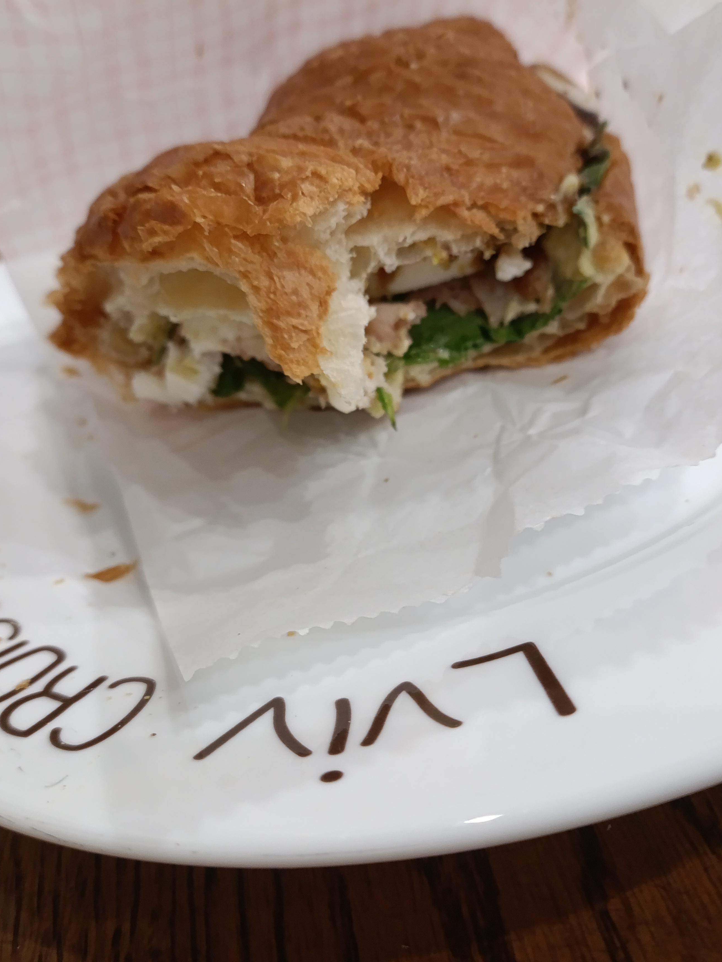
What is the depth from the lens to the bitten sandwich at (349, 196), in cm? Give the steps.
Edges: (52, 342), (605, 124)
Real size parallel to the image plane ≈ 13.8 cm
Size in the image = sqrt((605 - 52)^2 + (342 - 124)^2) = 594 px
Focal length ≈ 930 px
Distance = focal length * real size / size in the image = 930 * 13.8 / 594 = 21.6 cm
